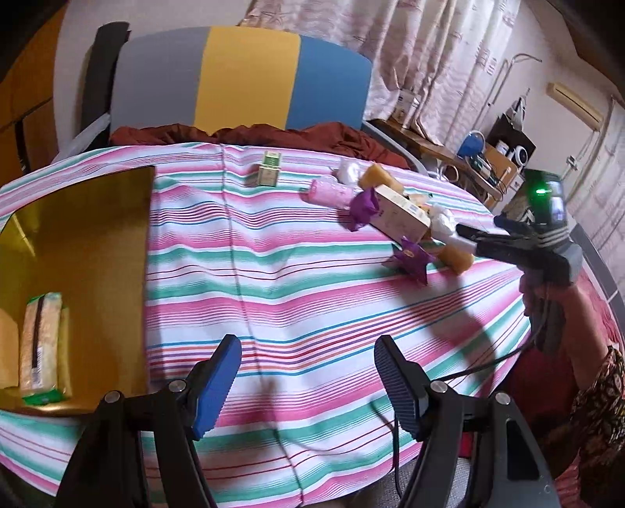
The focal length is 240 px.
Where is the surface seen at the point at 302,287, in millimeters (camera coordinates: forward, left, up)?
(240, 4, -15)

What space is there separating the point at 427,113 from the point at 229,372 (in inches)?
62.19

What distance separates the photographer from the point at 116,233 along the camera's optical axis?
222mm

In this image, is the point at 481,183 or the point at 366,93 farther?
the point at 481,183

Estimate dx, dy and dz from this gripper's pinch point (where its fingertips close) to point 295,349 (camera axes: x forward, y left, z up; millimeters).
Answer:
(68, 9, -31)

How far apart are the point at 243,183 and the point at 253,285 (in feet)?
0.673

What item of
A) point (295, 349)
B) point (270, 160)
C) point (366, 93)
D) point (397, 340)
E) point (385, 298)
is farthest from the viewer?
point (366, 93)

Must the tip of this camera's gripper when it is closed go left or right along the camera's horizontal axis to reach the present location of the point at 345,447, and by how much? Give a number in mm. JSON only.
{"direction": "right", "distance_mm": 30}

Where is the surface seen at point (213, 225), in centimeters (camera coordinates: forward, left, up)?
(25.7, 10.7, 5.4)

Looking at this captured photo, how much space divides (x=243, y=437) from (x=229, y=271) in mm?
152

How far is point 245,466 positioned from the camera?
0.399 feet

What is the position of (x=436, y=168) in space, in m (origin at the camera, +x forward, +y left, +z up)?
(1.075, -0.700, 0.561)

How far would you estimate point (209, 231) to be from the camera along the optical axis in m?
0.254

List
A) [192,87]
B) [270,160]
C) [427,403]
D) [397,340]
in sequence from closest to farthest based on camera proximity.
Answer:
[427,403], [397,340], [270,160], [192,87]

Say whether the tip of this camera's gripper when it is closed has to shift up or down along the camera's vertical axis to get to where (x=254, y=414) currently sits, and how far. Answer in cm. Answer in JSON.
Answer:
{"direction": "down", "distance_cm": 6.7}

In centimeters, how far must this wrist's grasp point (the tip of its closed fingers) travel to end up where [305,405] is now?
7.6

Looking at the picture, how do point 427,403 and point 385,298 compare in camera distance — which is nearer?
point 427,403

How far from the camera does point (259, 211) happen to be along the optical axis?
0.308 metres

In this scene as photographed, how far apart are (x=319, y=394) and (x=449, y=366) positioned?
0.509ft

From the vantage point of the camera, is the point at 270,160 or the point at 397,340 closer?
the point at 397,340

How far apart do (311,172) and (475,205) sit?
2.059 ft

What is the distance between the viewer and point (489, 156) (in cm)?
155.1

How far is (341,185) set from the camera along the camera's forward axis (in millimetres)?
337

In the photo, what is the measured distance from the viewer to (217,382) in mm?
83

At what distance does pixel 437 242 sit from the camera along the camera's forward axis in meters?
0.385

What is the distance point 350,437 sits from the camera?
0.509ft

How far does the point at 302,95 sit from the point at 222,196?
807mm
